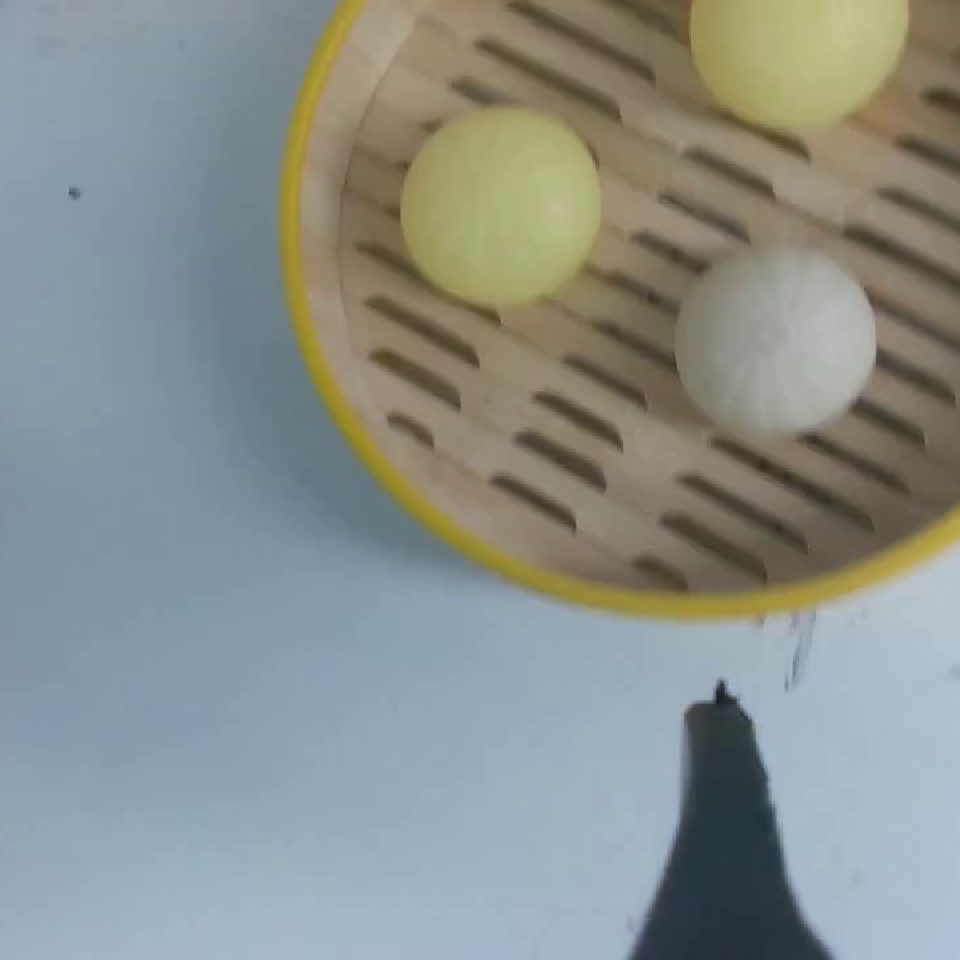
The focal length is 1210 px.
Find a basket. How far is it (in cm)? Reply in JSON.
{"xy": [523, 424], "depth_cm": 35.7}
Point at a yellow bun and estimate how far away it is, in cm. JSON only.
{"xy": [796, 58], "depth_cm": 31.0}
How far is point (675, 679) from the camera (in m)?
0.38
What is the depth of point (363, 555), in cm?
41.4
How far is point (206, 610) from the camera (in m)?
0.43
